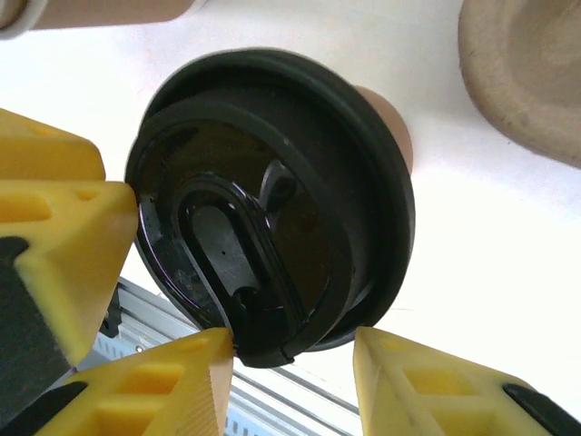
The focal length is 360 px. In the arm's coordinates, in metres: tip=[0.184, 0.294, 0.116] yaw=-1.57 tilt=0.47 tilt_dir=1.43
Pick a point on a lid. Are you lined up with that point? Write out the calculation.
Lid: at (269, 177)
Going straight down, the gripper lands at: (293, 345)
Error right in the picture: about -0.005 m
Error up in the picture: about 0.046 m
Picture right, in the arm's axes = (cos(yaw), sin(yaw)) = (cos(-1.57), sin(-1.57)) = (0.001, -1.000)
Picture up, in the arm's axes = (-sin(yaw), cos(yaw)) = (1.000, 0.001)
Move = error right * picture right + error up * picture up = -0.005 * (0.001, -1.000) + 0.046 * (1.000, 0.001) = (0.046, 0.005) m
Target = tip + move = (0.184, 0.294) + (0.046, 0.005) = (0.230, 0.299) m
Length of the move = sqrt(0.046^2 + 0.005^2) = 0.046 m
Lined up (within 0.02 m)? 0.046 >= 0.02, so no
